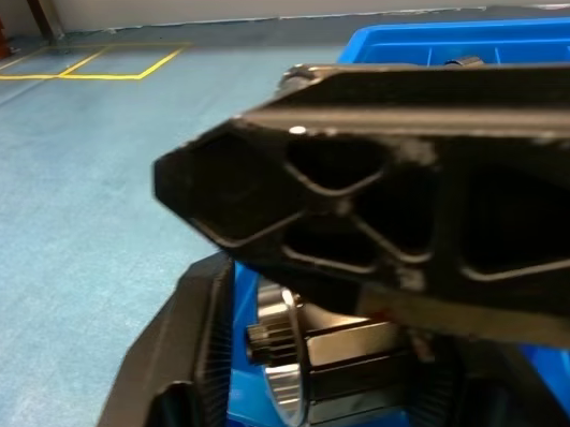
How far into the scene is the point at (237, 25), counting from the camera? 68.2cm
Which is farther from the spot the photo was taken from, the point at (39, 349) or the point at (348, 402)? The point at (39, 349)
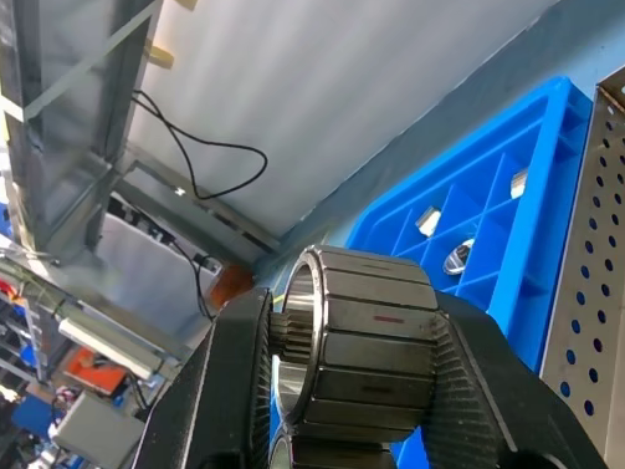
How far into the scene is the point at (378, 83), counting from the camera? 71.0cm
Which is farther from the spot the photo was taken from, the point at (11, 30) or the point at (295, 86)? The point at (295, 86)
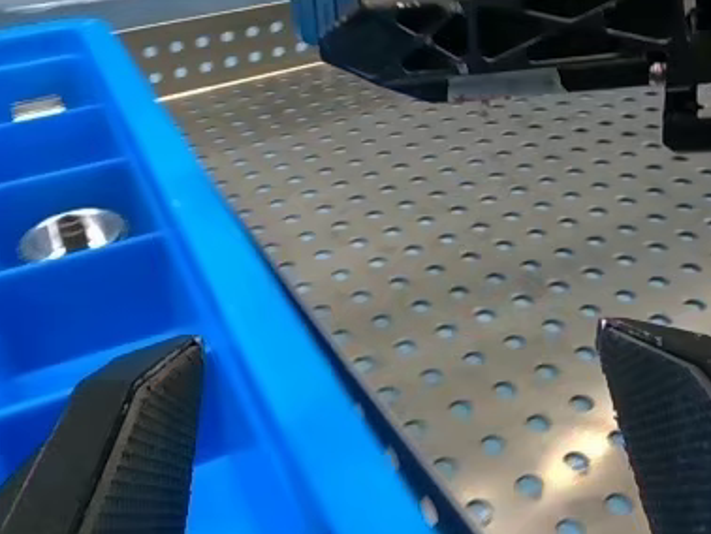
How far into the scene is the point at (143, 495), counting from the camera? 7.8cm
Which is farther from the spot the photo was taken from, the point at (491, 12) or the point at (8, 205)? The point at (8, 205)
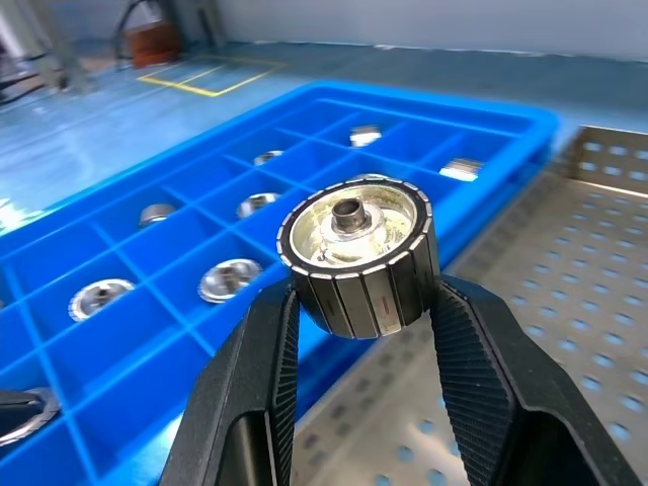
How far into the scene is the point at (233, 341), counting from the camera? 7.2cm
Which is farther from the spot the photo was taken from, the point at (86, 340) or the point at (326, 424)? The point at (86, 340)
